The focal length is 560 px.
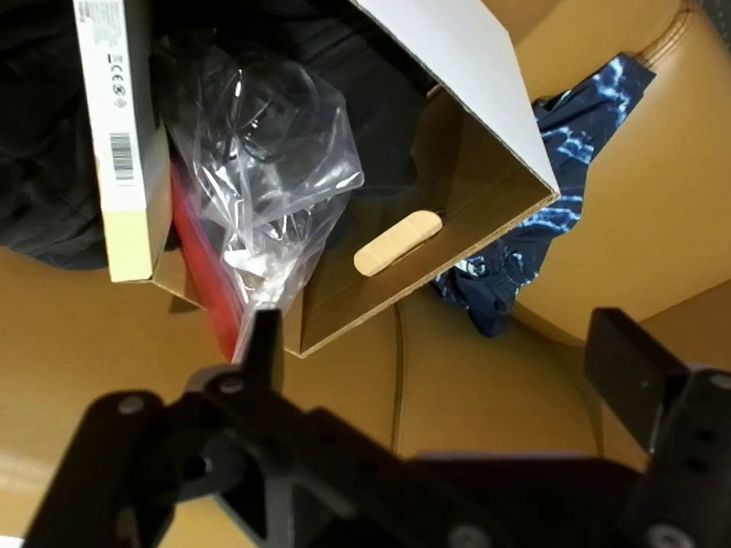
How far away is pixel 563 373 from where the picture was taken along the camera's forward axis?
1.11 m

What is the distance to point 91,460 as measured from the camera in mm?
89

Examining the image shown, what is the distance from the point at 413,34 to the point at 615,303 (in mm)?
862

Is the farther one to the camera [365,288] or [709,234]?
[709,234]

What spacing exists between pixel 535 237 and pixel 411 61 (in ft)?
1.64

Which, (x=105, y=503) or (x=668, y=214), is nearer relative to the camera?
(x=105, y=503)

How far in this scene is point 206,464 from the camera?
4.44 inches

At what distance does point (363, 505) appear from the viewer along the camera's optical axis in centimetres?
7.7

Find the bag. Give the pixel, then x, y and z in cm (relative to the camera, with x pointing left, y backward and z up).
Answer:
[269, 147], at (7.0, -40.3, 9.1)

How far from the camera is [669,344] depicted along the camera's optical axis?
1095 millimetres

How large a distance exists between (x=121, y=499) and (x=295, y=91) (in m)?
0.36

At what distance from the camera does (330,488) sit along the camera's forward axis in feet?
0.27

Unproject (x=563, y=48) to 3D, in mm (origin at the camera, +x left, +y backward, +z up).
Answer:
(-226, -664, 260)

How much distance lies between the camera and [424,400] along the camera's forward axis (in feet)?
2.59

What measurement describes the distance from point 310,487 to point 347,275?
0.50 metres

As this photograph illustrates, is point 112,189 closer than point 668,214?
Yes

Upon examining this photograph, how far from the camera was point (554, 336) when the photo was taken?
1.13 m

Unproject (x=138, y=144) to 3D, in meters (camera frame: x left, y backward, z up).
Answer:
(0.143, -0.347, 0.081)
